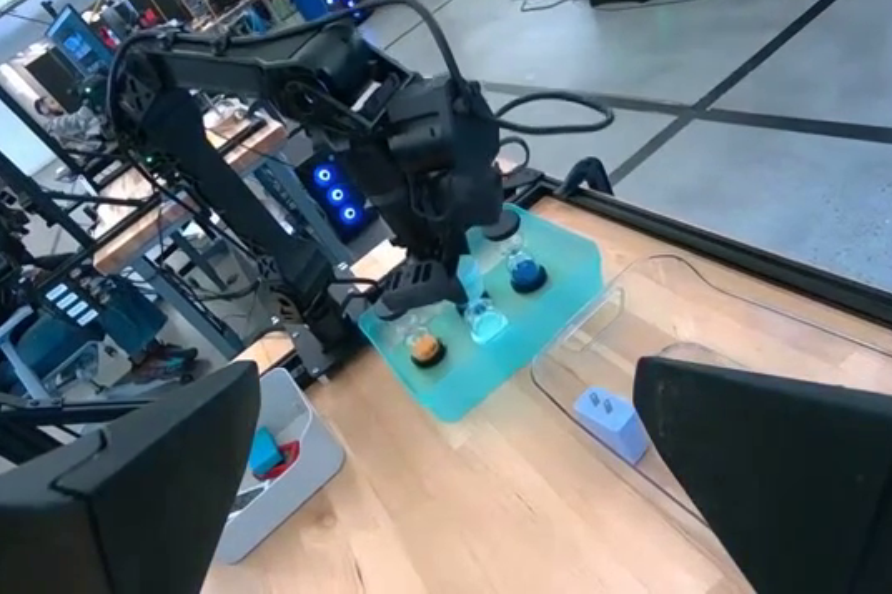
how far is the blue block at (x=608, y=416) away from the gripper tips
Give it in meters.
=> 0.371 m
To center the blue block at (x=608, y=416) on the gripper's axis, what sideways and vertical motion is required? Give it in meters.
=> right by 0.154 m, then down by 0.193 m
